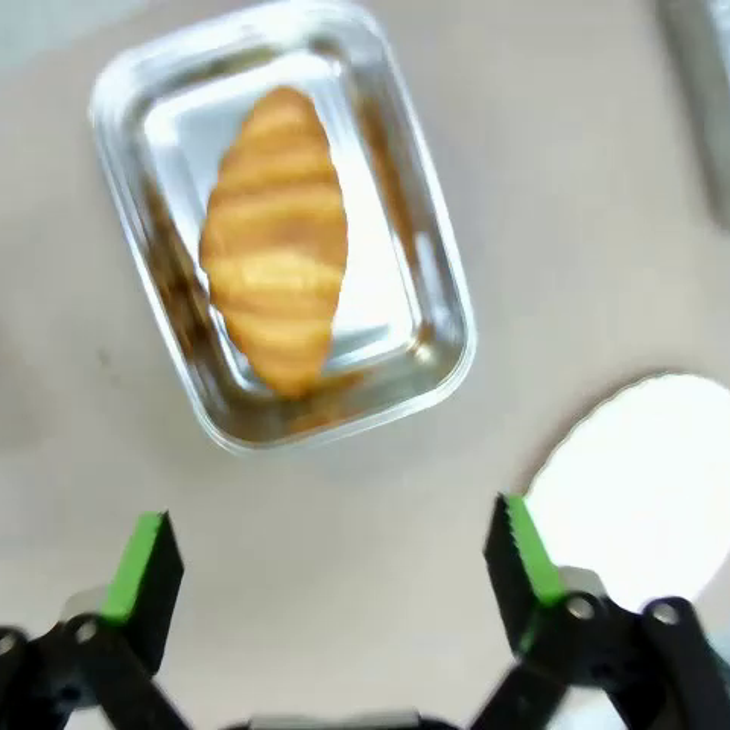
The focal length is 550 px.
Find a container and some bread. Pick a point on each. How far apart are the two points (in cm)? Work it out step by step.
Container: pixel (171, 102), depth ~ 24.1 cm
Bread: pixel (276, 231), depth ~ 22.6 cm
Offset in the image plane ~ 8.8 cm
Depth offset = 24.1 - 22.6 = 1.5 cm
Straight-line distance = sqrt(offset in the image plane**2 + depth offset**2) = sqrt(8.8**2 + 1.5**2) = 8.9 cm
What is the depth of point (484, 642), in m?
0.35
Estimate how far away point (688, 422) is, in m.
0.30
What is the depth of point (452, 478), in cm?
31.2
